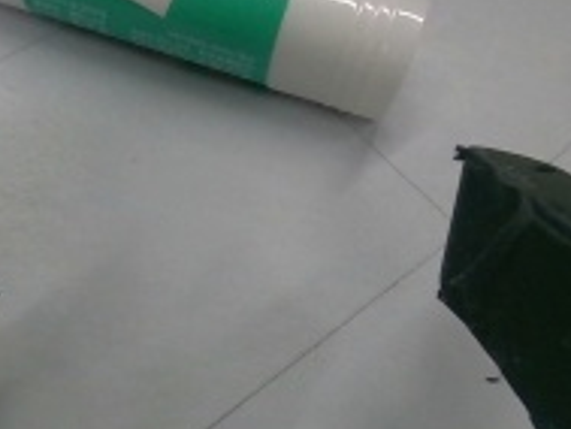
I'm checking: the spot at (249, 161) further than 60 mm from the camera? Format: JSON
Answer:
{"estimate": true}
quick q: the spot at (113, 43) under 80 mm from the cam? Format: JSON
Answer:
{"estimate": false}
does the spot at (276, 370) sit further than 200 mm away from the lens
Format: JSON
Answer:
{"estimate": false}
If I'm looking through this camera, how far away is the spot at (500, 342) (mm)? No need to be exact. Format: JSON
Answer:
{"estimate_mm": 96}
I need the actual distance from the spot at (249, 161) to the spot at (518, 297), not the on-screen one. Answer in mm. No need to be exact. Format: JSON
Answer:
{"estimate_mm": 65}
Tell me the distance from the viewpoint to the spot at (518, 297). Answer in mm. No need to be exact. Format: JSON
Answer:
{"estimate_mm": 91}
